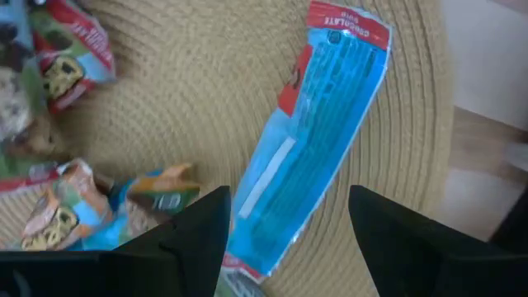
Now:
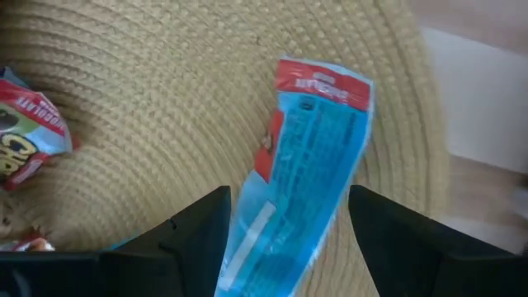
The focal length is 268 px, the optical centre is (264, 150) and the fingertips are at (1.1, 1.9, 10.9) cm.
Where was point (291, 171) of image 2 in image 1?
[315, 101]
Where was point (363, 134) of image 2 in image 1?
[381, 69]
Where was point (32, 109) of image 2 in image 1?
[84, 35]
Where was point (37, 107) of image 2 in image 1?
[88, 34]
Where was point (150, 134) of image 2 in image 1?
[184, 72]
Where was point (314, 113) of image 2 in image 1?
[340, 45]
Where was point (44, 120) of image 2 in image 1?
[93, 48]
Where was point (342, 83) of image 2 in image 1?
[365, 24]
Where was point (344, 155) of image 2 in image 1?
[363, 86]
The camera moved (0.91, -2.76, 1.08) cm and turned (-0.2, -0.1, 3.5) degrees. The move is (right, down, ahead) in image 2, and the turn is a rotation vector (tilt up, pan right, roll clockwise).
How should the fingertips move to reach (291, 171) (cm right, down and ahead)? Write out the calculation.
Same point in image 1: (315, 101)
Lens distortion: small
With the camera's turn undone = (315, 101) rotated by (0.2, 0.1, -3.5) degrees = (312, 97)
Parallax in y = 97 - 171 = -74 px
Pixels from centre = 97 - 150 = -53 px
Depth = (focal length * move down - pixels from centre * move ahead) / parallax = (268 * (-2.76) - (-53) * 1.08) / (-74) = (-739.68 - (-57.24)) / (-74) = -682.44 / (-74) = 9.2 cm
Right of the camera = (x - centre x) * depth / focal length = (291 - 264) * 9.2 / 268 = 0.9 cm
Down from the camera = (y - centre y) * depth / focal length = (171 - 150) * 9.2 / 268 = 0.7 cm
Offset = (right, down, depth) - fingertips = (0.9, 0.7, 9.2) - (1.1, 1.9, 10.9) = (-0.2, -1.2, -1.7) cm
Between the fingers? maybe
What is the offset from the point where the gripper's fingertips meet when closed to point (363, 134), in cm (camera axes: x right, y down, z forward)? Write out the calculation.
Same point in image 1: (381, 69)
Lens distortion: small
With the camera's turn undone = (381, 69) rotated by (0.2, 0.1, -3.5) degrees = (376, 61)
Parallax in y = 61 - 134 = -73 px
Pixels from centre = 61 - 150 = -89 px
Depth = (focal length * move down - pixels from centre * move ahead) / parallax = (268 * (-2.76) - (-89) * 1.08) / (-73) = (-739.68 - (-96.12)) / (-73) = -643.56 / (-73) = 8.8 cm
Right of the camera = (x - centre x) * depth / focal length = (363 - 264) * 8.8 / 268 = 3.3 cm
Down from the camera = (y - centre y) * depth / focal length = (134 - 150) * 8.8 / 268 = -0.5 cm
Offset = (right, down, depth) - fingertips = (3.3, -0.5, 8.8) - (1.1, 1.9, 10.9) = (2.2, -2.4, -2.1) cm
Between the fingers? no
